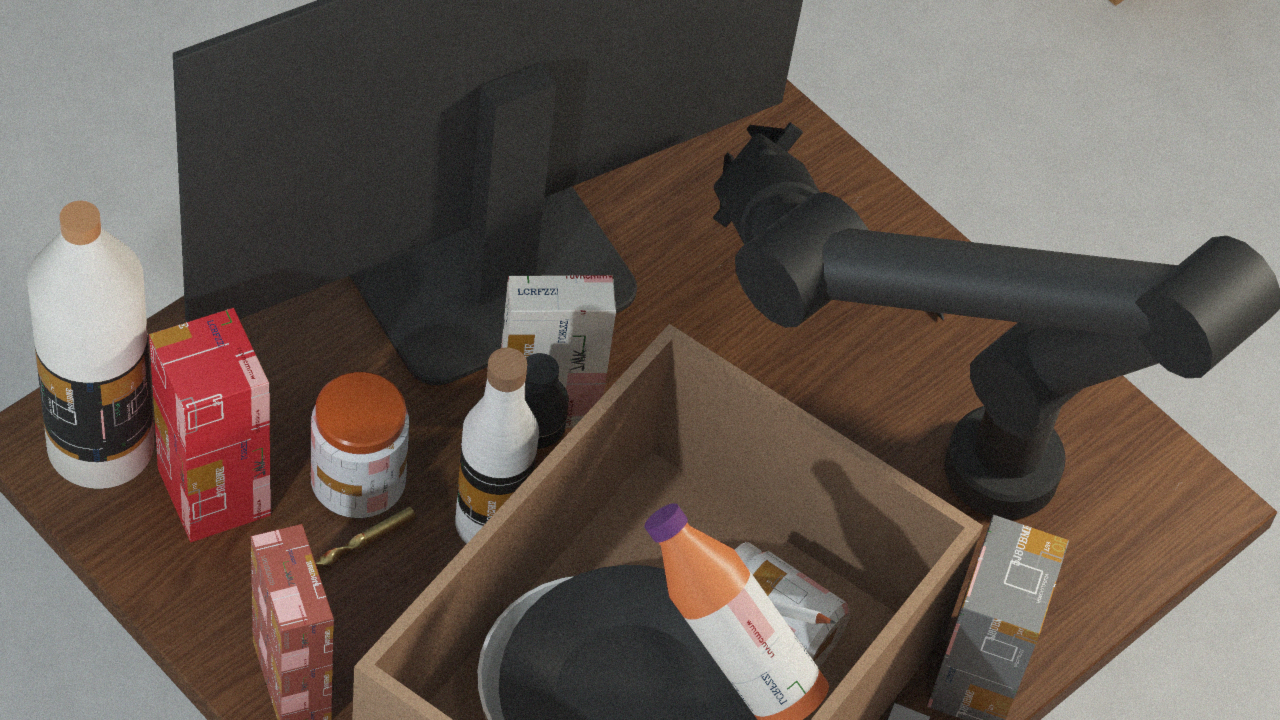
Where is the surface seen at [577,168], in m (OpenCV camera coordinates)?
(-0.053, -0.163, 2.636)

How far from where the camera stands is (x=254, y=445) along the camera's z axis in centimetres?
244.8

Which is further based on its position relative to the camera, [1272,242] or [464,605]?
[1272,242]

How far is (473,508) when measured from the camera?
2.498m

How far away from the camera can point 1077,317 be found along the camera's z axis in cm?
231.5

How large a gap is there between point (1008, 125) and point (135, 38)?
1125 millimetres

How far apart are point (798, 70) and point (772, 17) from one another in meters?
1.423

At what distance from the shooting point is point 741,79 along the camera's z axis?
266.3cm

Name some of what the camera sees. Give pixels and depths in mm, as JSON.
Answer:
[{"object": "box", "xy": [565, 330], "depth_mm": 2502}]

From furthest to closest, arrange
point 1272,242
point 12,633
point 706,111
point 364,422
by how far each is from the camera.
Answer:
point 1272,242, point 12,633, point 706,111, point 364,422

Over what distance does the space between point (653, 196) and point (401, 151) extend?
1.168 ft

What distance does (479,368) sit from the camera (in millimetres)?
2641

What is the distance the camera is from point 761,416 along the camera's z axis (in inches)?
97.30

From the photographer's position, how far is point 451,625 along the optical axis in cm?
239.5

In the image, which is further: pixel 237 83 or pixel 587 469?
pixel 587 469

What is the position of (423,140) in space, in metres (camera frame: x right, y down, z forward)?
(-0.173, -0.176, 2.483)

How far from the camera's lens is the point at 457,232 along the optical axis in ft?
8.908

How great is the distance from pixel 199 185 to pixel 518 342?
0.986 feet
